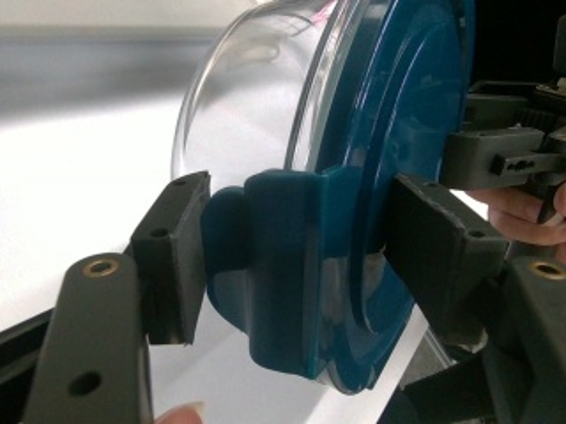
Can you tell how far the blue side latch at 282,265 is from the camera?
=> Maybe 3.7 in.
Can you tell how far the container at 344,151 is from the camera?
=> Maybe 3.7 in.
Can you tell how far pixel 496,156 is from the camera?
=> Maybe 6.3 in.
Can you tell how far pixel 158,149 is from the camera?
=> Maybe 9.2 in.
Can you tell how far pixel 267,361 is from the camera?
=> Maybe 4.0 in.
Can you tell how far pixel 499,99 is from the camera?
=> Maybe 8.5 in.
